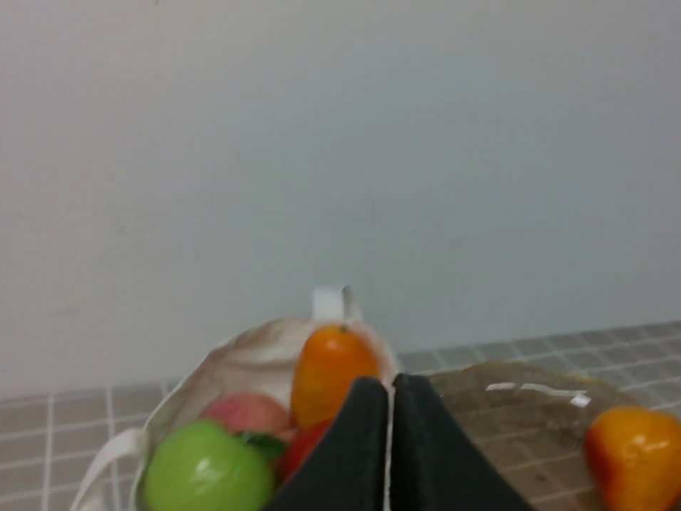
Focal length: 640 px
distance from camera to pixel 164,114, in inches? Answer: 21 in from the camera.
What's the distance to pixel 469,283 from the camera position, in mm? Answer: I'd estimate 698 mm.
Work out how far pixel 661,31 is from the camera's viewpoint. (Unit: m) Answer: 0.64 m from the camera.
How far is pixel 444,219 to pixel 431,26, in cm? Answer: Roughly 19 cm.
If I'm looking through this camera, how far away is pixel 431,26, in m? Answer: Approximately 0.57 m.
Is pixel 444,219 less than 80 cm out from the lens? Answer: yes
